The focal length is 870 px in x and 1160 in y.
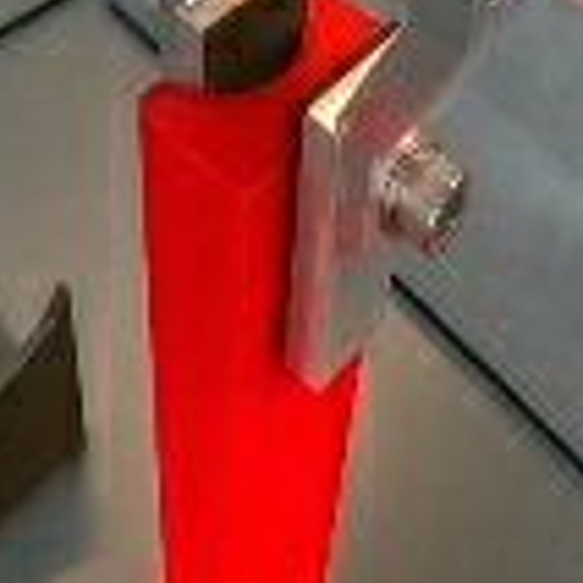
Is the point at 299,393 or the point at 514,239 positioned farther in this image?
the point at 514,239

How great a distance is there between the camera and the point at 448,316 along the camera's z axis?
450 mm

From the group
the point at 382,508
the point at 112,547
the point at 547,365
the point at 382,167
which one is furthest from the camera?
the point at 547,365

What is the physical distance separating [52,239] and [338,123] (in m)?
0.366

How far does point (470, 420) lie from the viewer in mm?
424

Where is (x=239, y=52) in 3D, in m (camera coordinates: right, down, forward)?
(-0.008, -0.026, 0.134)

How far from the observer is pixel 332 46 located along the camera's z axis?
0.146 m

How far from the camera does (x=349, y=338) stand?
14.6 cm

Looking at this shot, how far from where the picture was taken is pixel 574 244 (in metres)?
0.422

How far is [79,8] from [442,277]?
28.3cm

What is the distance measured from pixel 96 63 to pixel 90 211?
0.335 ft

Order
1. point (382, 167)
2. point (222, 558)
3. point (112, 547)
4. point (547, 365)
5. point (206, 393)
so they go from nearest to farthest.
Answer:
point (382, 167)
point (206, 393)
point (222, 558)
point (112, 547)
point (547, 365)

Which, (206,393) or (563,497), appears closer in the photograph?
(206,393)

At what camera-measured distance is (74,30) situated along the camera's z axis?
0.566m

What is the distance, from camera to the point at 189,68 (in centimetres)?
13.4

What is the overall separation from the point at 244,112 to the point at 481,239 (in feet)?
1.070

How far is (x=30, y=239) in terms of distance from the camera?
0.463m

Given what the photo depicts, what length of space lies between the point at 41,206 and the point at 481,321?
24.0 cm

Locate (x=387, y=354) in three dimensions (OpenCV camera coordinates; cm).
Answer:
(4.8, 2.5, 44.1)

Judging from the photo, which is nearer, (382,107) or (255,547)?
(382,107)

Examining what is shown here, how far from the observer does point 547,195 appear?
1.411ft

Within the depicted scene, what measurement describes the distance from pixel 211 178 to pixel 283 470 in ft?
0.193

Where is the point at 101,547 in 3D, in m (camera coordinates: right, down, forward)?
(-0.083, 0.084, 0.365)
